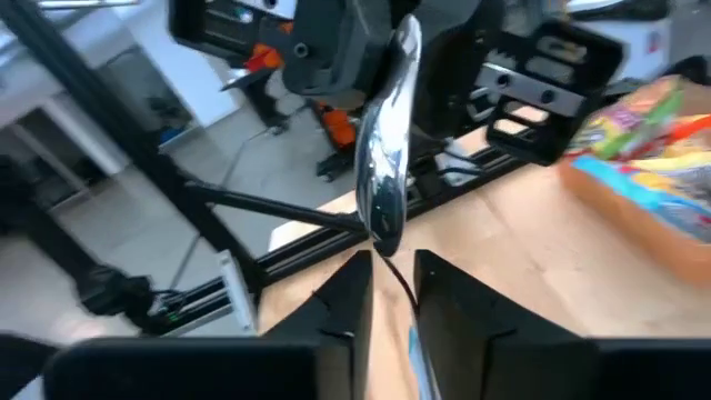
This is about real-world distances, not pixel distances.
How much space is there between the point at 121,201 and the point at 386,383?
598.1 centimetres

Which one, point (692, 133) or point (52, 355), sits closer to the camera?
point (692, 133)

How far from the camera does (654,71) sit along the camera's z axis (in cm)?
186.0

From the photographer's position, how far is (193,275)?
8.840 ft

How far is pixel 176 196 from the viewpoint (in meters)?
0.554

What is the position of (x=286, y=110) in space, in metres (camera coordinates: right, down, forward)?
(-0.543, -0.713, 2.759)

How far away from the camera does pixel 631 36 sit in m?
1.731

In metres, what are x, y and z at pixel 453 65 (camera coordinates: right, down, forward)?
(0.038, -0.054, 0.140)

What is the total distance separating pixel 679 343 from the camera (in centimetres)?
3.4

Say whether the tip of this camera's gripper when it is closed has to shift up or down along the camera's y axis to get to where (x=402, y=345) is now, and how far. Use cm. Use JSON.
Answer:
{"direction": "down", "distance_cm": 15.6}

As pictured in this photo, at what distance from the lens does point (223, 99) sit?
5472 mm

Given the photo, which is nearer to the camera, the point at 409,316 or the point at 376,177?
the point at 376,177

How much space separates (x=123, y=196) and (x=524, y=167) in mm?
5948

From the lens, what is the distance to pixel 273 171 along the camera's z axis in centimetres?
357.2

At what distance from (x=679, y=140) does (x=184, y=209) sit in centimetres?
65.1

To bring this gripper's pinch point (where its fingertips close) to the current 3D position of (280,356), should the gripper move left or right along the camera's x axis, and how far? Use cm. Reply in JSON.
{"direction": "left", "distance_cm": 1.8}

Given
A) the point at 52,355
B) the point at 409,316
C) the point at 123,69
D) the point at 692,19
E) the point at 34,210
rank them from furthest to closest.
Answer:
the point at 123,69
the point at 692,19
the point at 52,355
the point at 34,210
the point at 409,316

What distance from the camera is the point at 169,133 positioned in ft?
18.237

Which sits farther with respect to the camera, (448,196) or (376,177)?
(448,196)

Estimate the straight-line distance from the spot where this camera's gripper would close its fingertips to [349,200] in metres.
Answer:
0.664

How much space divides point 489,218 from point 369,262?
492mm

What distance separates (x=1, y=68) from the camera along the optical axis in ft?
13.709

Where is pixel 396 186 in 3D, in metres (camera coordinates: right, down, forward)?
(0.010, -0.004, 0.094)

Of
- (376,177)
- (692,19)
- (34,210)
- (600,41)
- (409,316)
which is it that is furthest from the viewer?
(692,19)

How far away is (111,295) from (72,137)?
5728 mm

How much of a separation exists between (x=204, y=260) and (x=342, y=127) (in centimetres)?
149.6

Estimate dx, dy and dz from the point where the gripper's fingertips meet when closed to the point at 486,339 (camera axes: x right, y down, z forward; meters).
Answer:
(0.011, 0.004, -0.050)
